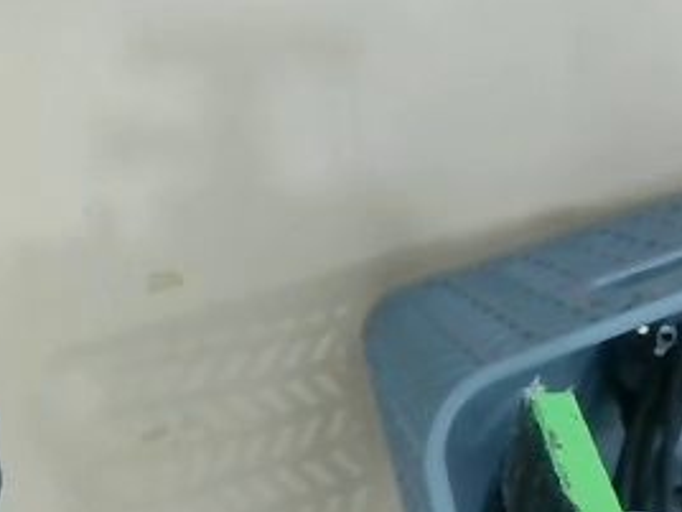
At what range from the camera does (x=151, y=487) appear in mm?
346

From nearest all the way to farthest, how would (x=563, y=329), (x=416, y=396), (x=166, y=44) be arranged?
(x=563, y=329)
(x=416, y=396)
(x=166, y=44)

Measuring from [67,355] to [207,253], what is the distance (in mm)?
65

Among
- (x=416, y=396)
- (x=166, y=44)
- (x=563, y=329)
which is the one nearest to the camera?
(x=563, y=329)

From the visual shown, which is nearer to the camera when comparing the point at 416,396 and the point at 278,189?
the point at 416,396

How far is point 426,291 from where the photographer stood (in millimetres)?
333

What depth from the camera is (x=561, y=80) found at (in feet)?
1.134

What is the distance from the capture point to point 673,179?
36.1 cm

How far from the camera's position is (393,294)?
0.347m

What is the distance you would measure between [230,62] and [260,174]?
0.138 ft

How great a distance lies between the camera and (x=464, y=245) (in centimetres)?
35.0

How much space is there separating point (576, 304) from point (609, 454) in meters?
0.139

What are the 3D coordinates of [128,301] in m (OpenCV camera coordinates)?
(-0.078, 0.018, 0.332)

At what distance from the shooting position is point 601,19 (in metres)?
0.344

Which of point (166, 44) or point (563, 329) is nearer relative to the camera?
point (563, 329)

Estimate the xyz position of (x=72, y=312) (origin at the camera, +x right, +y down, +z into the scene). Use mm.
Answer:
(-98, 22, 330)

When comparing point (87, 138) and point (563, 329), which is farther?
point (87, 138)

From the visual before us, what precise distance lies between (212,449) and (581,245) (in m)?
0.158

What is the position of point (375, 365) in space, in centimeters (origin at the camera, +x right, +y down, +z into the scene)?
(1.2, 3.9, 32.8)

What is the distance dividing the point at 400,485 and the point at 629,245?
0.124m

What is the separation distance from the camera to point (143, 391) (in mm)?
339

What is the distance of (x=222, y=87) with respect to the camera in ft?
1.067

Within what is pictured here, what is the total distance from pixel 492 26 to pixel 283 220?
107mm
